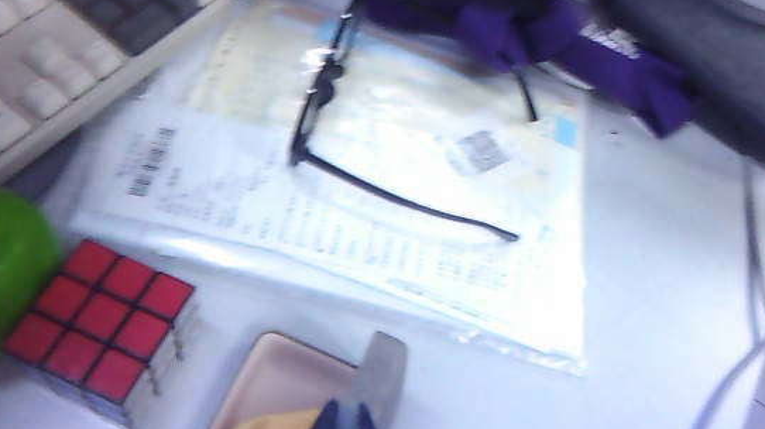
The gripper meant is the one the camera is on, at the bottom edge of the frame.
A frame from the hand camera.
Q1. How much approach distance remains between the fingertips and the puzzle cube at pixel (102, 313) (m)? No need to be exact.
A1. 0.15

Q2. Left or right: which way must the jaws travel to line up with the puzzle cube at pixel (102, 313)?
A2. left

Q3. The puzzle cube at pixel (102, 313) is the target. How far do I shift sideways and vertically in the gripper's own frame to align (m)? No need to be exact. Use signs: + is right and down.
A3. [-0.13, 0.12]

